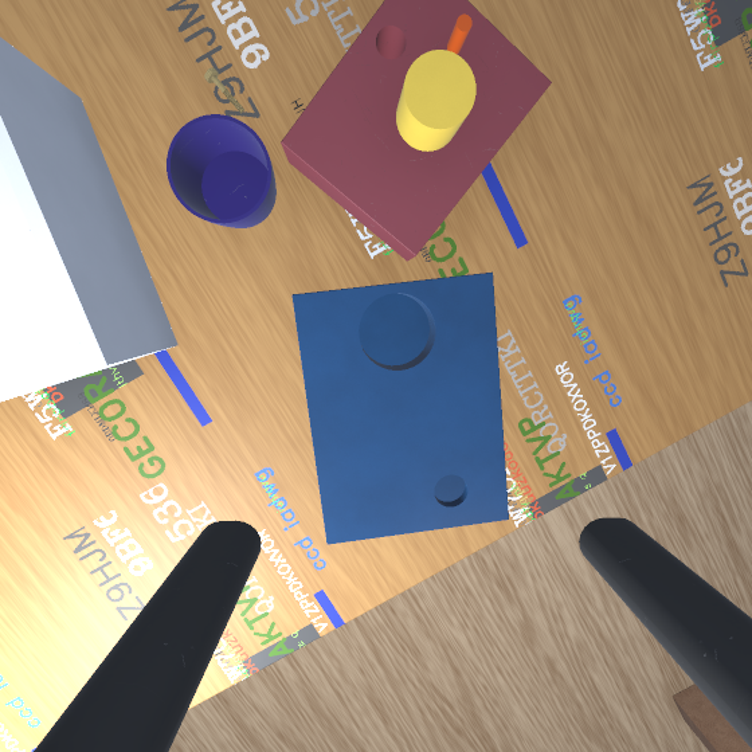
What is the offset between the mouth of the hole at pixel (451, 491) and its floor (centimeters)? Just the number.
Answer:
0.8
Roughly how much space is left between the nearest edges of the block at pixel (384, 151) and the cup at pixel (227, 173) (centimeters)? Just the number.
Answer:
1.0
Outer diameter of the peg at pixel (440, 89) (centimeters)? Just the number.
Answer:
4.1
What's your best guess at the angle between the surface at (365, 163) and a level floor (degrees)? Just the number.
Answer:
0
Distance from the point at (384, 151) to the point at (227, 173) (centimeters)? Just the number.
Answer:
11.6
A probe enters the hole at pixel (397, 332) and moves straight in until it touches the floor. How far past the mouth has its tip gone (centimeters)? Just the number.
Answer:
2.2
